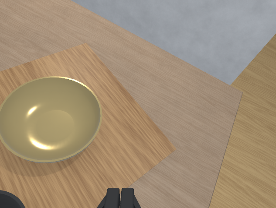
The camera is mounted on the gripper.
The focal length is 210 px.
Q: How far into the scene is the bowl near x=49, y=119, counting from the camera?
a: 15.0 inches
b: 7.5 inches
A: a
Q: Which is the more faraway one, point x=37, y=36 or point x=199, y=184?
a: point x=199, y=184
b: point x=37, y=36
A: b
Q: So how far away from us is point x=201, y=13 in this picture?
a: 17.9 inches
b: 25.1 inches
A: b
Q: Point x=144, y=113 nearer to the lens than point x=253, y=99?
a: Yes
b: No
A: a
Q: Estimate how far from the lens point x=35, y=79 is.
a: 3.0 inches
b: 14.8 inches
c: 5.1 inches
d: 8.7 inches
A: b
Q: Is point x=168, y=148 more than 20 inches from where the picture was taken?
a: No
b: Yes
A: a
Q: The bowl near x=49, y=119 and point x=37, y=36: distance?
a: 9.0 inches
b: 2.4 inches
c: 17.5 inches
d: 4.6 inches
A: a
Q: Measure how far point x=168, y=148 and point x=199, y=184 are from each other.
a: 6.6 inches
b: 3.3 inches
A: b
